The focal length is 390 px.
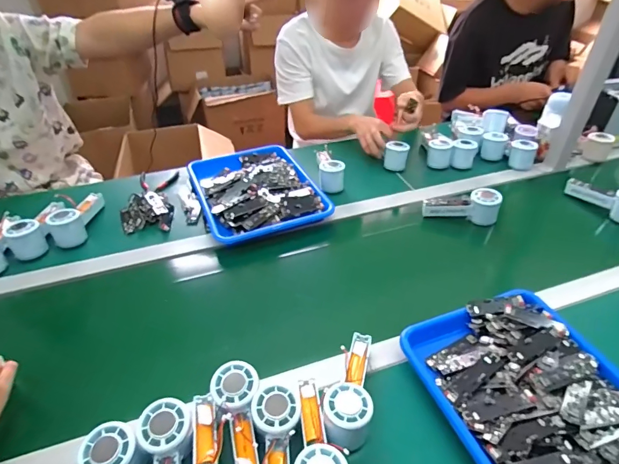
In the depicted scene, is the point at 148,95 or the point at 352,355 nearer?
the point at 352,355

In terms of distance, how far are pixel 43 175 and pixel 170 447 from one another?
0.984m

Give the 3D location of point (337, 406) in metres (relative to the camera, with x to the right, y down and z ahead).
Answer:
(0.033, 0.203, 0.458)

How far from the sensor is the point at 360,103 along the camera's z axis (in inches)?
50.46

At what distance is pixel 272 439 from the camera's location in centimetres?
44.8

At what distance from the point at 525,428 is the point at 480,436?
59mm

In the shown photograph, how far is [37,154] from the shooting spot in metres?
1.036

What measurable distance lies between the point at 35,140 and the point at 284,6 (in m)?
1.978

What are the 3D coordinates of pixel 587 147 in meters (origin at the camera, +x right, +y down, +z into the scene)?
(0.724, -0.219, 1.024)

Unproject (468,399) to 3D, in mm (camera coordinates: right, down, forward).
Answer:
(202, 213, 501)

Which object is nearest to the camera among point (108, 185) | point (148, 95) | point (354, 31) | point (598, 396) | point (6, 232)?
point (598, 396)

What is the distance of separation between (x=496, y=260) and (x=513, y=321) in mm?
680

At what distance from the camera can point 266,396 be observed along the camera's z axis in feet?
1.525

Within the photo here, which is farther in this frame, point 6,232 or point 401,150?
point 401,150

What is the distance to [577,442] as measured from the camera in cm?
46.1

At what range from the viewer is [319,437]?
45.3 centimetres

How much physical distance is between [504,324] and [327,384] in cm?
27.1

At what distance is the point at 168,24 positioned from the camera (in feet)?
2.824

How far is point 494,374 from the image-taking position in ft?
1.701

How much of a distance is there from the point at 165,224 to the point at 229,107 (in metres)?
1.817

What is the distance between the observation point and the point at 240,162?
984 millimetres

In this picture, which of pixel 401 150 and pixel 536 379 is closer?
pixel 536 379

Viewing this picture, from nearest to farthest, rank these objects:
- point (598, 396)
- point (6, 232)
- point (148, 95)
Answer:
1. point (598, 396)
2. point (6, 232)
3. point (148, 95)
